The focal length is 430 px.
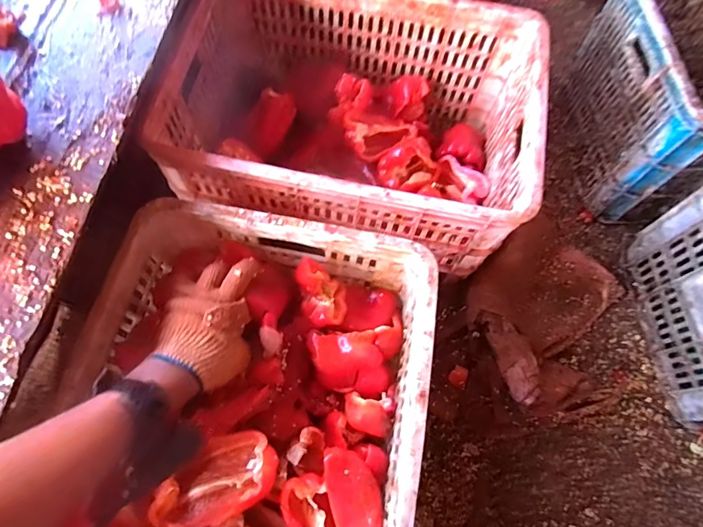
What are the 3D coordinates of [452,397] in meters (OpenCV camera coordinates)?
(0.162, 0.218, 0.699)

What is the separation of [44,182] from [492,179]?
1.965 feet

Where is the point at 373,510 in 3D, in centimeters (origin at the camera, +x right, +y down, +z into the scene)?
(2.2, 25.3, 43.4)

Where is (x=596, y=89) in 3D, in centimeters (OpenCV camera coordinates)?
(45.4, -32.2, 84.2)

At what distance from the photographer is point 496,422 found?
68.1cm

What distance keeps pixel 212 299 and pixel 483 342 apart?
450 mm

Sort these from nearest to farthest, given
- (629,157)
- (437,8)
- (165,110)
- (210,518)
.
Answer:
1. (210,518)
2. (165,110)
3. (437,8)
4. (629,157)

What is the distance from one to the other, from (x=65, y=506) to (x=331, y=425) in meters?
0.275

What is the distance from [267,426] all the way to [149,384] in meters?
0.170

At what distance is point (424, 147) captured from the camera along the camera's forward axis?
0.729 metres

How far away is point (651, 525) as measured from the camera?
65.5 centimetres

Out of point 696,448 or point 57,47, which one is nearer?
point 57,47

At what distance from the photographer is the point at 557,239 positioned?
829mm

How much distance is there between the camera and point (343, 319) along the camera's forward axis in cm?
53.9

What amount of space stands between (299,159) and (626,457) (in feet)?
2.315

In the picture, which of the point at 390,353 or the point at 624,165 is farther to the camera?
the point at 624,165

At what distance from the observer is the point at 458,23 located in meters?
0.676

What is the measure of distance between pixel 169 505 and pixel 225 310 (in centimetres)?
19.8

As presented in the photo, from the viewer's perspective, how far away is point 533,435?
2.274 feet

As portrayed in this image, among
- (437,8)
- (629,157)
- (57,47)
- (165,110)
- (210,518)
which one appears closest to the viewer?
(210,518)

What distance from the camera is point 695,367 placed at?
26.93 inches

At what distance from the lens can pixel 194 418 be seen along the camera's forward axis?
455 millimetres

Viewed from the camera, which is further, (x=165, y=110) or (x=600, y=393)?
(x=600, y=393)
